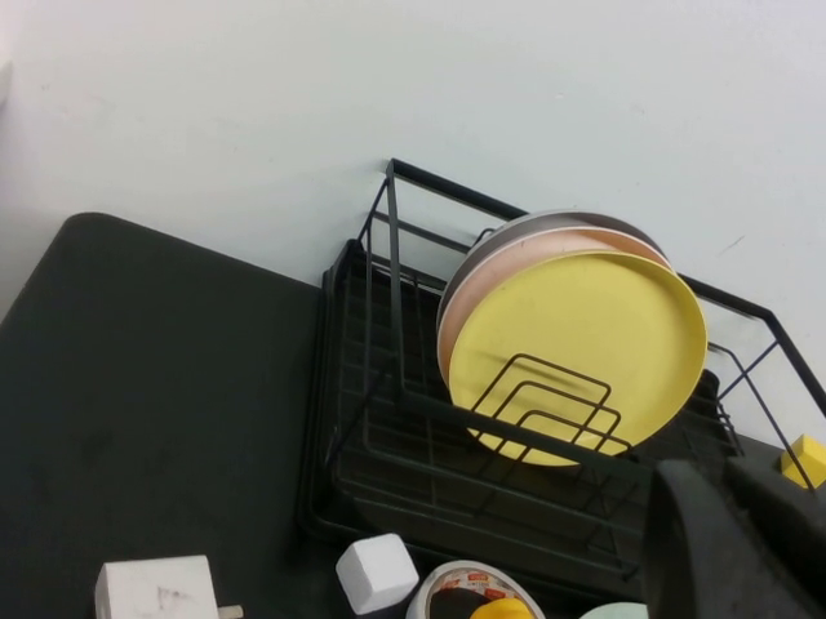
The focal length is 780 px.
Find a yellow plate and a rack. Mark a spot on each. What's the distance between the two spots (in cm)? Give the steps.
Yellow plate: at (609, 316), depth ≈ 59.9 cm
Rack: at (443, 484), depth ≈ 58.5 cm
Difference in the image plane ≈ 18.0 cm
Depth difference = 59.9 - 58.5 = 1.4 cm
Distance = sqrt(difference in the image plane^2 + depth difference^2) = sqrt(18.0^2 + 1.4^2) = 18.1 cm
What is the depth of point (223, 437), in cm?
54.7
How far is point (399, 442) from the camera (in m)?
0.606
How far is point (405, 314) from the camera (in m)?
0.752
